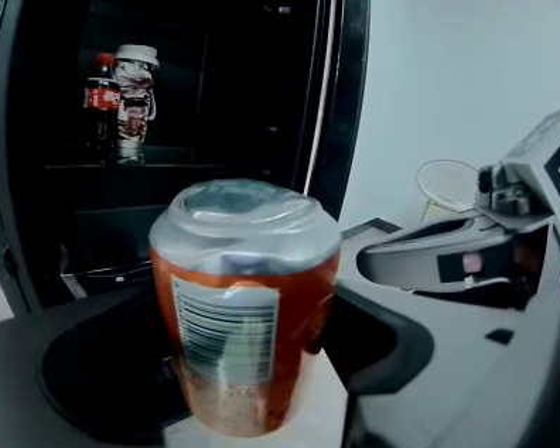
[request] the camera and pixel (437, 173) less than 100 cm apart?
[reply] No
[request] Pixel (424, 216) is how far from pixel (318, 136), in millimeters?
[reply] I'd say 1747 mm.
